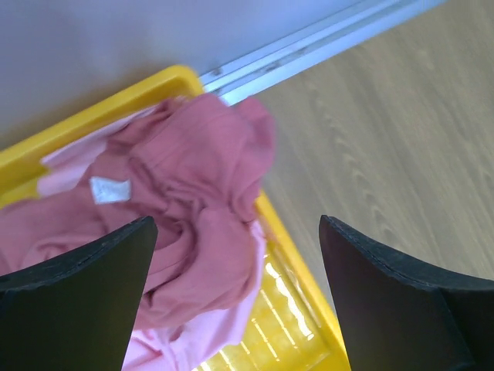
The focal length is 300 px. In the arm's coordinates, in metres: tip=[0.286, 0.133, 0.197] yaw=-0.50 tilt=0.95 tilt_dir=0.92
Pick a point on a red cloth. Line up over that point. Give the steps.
Red cloth: pixel (194, 165)
Where the gripper would land: (215, 214)
Error right in the image: about -0.017 m
Error up in the image: about 0.044 m
Image right, in the arm's axes = (cos(yaw), sin(yaw)) = (cos(-0.50), sin(-0.50)) = (0.878, -0.479)
Image up, in the arm's axes = (-sin(yaw), cos(yaw)) = (0.479, 0.878)
Move = error right * image right + error up * image up = -0.017 * (0.878, -0.479) + 0.044 * (0.479, 0.878) = (0.006, 0.047) m
Goal = tip + move = (0.286, 0.133) + (0.006, 0.047) = (0.292, 0.180) m
Length of the move = sqrt(0.006^2 + 0.047^2) = 0.047 m
Lined up to begin with (within 0.02 m)? 0.047 >= 0.02, so no
